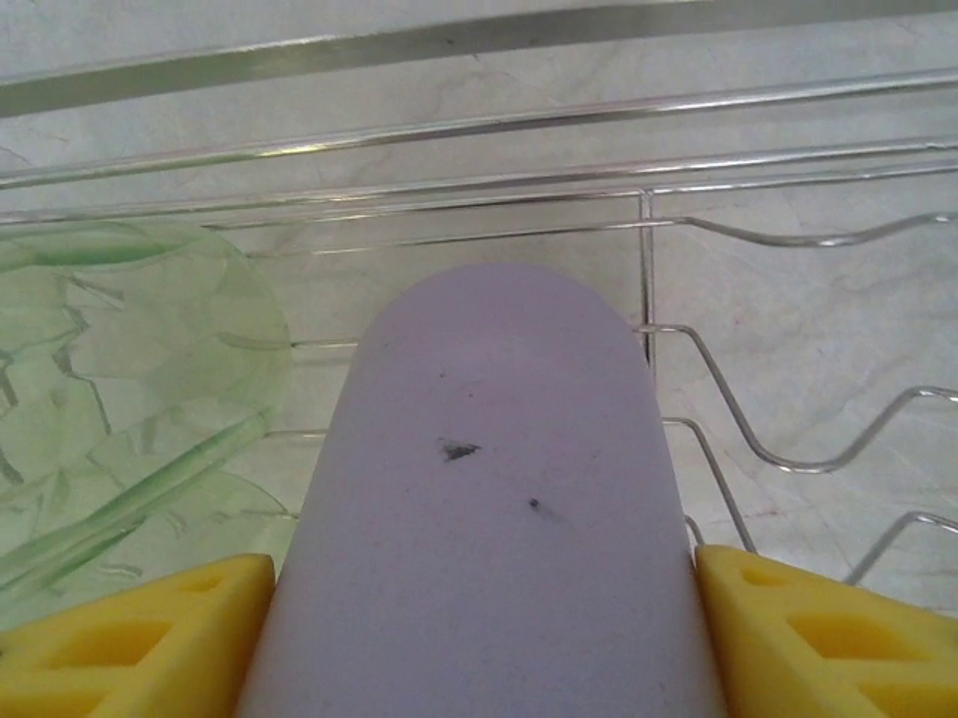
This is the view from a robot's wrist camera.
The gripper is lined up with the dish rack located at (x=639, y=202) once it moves 0.056 metres to the right and 0.034 metres up.
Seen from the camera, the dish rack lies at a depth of 0.197 metres.
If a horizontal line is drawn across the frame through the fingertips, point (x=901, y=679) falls below it.
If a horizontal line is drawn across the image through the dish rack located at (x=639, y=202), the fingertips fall below it.
